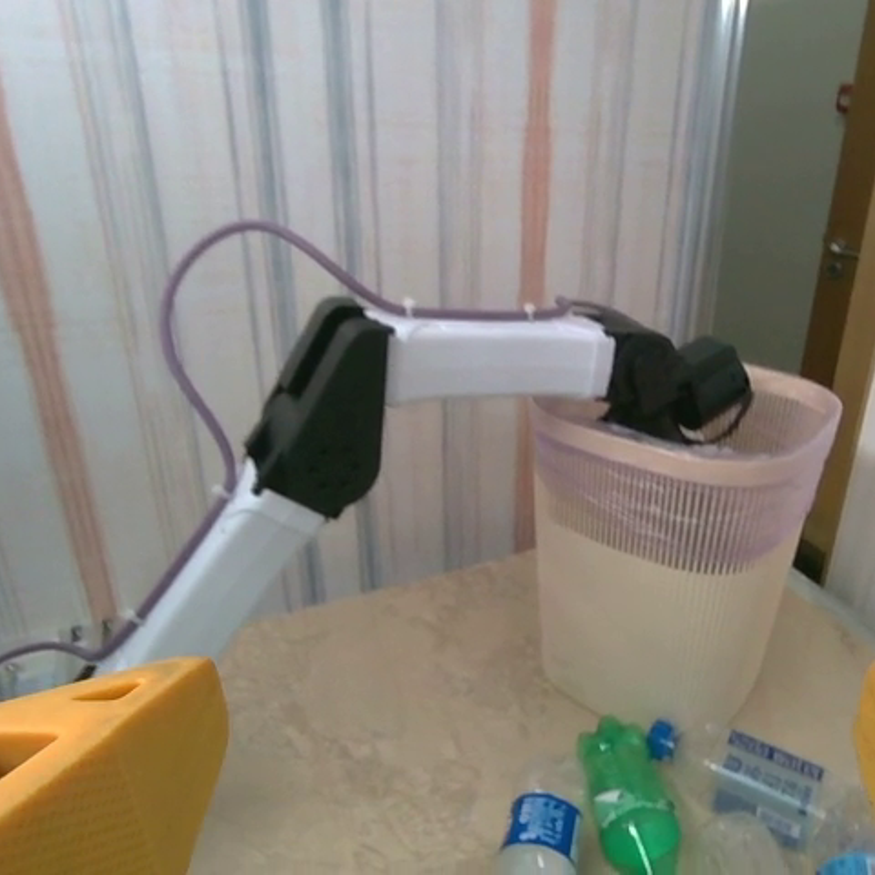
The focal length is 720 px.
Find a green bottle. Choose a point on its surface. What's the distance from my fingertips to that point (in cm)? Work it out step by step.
Where the fingertips would meet: pixel (540, 692), depth: about 9.4 cm
Green bottle: pixel (635, 815), depth: about 52.5 cm
Ahead = object depth - fingertip depth = 52.5 - 9.4 = 43.1 cm
Right of the fingertips: about 7.3 cm
Down from the fingertips: about 24.8 cm
Straight-line distance = sqrt(ahead^2 + right^2 + down^2) = sqrt(43.1^2 + 7.3^2 + 24.8^2) = 50.3 cm
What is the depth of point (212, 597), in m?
0.467
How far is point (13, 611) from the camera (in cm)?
74.7
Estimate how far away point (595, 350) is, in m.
0.530
